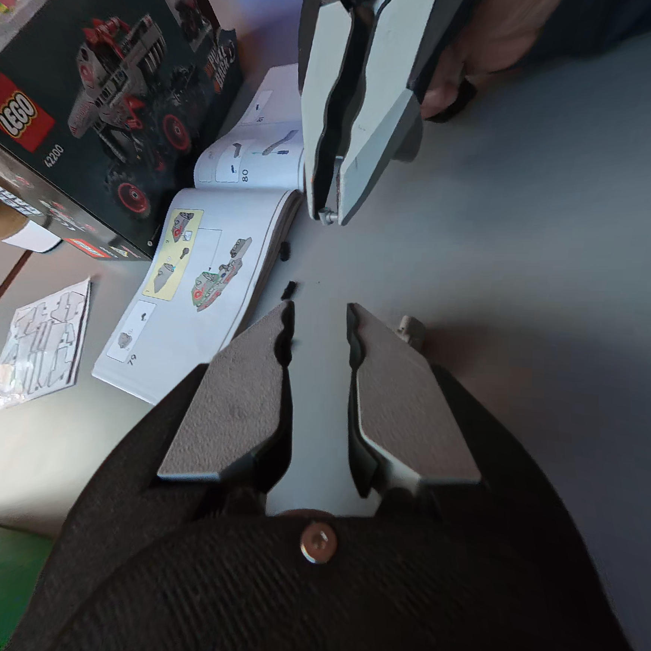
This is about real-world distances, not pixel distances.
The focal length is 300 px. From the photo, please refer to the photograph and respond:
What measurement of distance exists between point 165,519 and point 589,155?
0.277 metres

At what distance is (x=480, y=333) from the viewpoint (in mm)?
168

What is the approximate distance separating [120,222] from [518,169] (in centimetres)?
30.4

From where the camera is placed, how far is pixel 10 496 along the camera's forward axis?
0.224 m

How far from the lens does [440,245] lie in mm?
199

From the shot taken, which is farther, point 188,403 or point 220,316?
point 220,316

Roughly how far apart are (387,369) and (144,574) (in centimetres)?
7.1

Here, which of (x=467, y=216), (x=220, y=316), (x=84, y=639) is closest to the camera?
(x=84, y=639)

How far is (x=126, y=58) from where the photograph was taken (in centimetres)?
24.3

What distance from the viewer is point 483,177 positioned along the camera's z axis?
0.689 ft

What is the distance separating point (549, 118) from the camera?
0.699ft

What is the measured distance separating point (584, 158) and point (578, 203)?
0.117ft

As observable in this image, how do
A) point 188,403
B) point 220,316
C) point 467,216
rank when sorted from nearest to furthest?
point 188,403, point 467,216, point 220,316

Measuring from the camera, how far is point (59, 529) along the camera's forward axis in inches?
7.85

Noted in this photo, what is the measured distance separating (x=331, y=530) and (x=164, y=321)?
0.779ft

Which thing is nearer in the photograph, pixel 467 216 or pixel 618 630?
pixel 618 630

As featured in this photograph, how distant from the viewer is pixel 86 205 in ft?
0.742

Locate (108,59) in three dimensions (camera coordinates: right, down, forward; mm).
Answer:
(-165, -201, 232)

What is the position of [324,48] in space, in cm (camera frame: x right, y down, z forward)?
(0.0, -14.2, 15.9)

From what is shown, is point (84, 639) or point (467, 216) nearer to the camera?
point (84, 639)

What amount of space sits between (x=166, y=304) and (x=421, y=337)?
207 millimetres

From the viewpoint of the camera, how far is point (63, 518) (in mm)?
202

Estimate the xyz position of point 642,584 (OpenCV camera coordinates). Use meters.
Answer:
(0.120, 0.099, 0.112)
